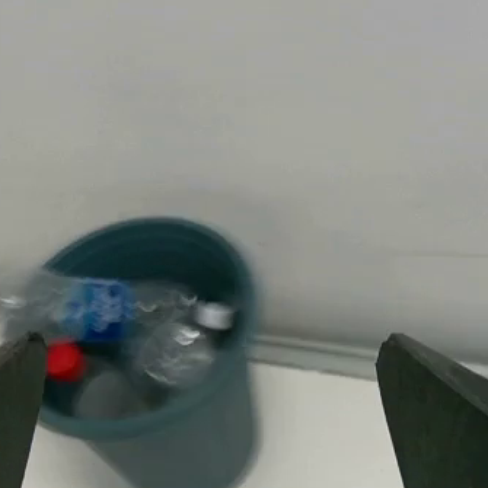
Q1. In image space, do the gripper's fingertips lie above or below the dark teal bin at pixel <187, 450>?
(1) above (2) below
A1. 1

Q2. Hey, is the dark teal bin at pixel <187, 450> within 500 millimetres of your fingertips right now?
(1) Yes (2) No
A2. 1

